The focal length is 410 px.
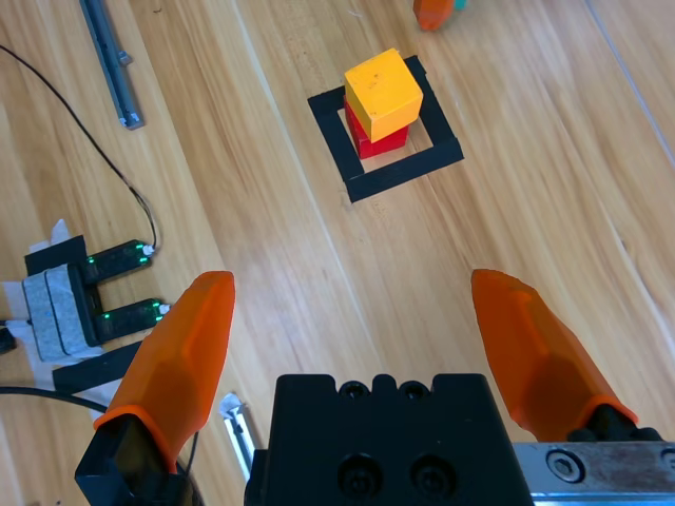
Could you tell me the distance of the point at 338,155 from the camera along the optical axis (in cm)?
35.4

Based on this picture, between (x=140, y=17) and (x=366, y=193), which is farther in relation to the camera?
(x=140, y=17)

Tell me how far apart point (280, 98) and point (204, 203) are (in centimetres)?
11.4

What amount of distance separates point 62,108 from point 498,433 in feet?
1.46

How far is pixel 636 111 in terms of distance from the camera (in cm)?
34.1

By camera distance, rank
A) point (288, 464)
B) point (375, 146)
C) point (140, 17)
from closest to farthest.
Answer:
point (288, 464) < point (375, 146) < point (140, 17)

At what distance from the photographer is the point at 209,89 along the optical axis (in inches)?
14.47

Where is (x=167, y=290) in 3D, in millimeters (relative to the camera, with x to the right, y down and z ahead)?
(-145, 24, 350)

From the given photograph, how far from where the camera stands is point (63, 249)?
359 mm

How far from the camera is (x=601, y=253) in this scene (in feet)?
1.08

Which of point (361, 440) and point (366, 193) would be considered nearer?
point (361, 440)

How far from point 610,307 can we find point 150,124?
418 millimetres

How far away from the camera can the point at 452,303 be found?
13.17 inches

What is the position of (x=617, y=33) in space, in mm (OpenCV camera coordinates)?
(240, -196, 350)

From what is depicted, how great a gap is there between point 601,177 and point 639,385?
0.17 meters

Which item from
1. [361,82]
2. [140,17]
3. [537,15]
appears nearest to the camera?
[361,82]

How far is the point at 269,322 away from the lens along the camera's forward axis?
1.122ft

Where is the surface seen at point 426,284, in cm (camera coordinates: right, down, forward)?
(7.3, 1.8, 33.7)

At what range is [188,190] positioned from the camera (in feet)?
1.18

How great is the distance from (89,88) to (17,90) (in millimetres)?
69

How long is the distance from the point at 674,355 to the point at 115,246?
0.46m

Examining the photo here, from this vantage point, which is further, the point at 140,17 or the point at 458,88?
the point at 140,17

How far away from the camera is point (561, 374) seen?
0.322 feet
